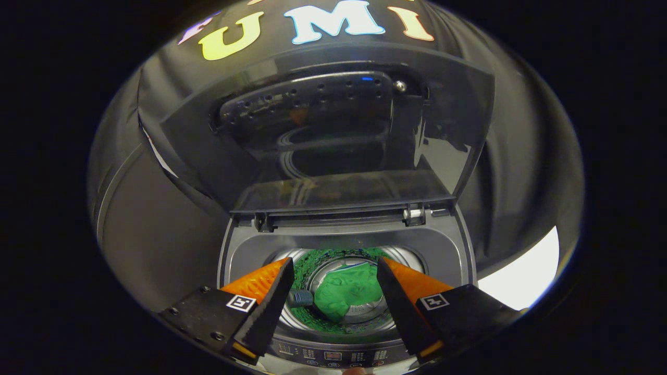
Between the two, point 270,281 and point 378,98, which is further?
point 378,98

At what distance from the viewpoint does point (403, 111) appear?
0.414ft

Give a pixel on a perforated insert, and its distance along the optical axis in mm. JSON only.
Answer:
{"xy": [307, 99], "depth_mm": 122}

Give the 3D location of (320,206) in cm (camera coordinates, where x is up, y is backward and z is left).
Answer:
(-2.5, -22.7, 2.4)

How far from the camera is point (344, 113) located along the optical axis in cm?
13.3

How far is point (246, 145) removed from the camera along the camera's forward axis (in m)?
0.157

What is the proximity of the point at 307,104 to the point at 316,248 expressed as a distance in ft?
0.772

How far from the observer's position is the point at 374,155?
16.7cm

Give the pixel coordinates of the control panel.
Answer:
(333,357)

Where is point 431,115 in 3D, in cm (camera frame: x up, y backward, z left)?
(8.1, -12.5, -8.8)

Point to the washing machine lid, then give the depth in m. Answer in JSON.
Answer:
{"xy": [208, 140], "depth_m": 0.147}

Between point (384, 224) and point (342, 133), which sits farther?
point (384, 224)

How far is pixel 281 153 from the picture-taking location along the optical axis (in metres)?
0.168

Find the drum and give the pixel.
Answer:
(311, 265)

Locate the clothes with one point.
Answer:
[346, 295]

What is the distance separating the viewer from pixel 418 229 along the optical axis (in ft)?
0.671

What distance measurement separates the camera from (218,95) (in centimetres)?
10.5

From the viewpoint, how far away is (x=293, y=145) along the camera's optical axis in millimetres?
161

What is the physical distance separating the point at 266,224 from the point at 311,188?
10.5 cm

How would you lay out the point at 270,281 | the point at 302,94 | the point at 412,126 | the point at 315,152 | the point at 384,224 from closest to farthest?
the point at 270,281 < the point at 302,94 < the point at 412,126 < the point at 315,152 < the point at 384,224

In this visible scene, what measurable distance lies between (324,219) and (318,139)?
13.4cm

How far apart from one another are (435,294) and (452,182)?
169 millimetres

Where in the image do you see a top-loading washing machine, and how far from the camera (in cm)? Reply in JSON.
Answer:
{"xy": [448, 250], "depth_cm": 18.3}
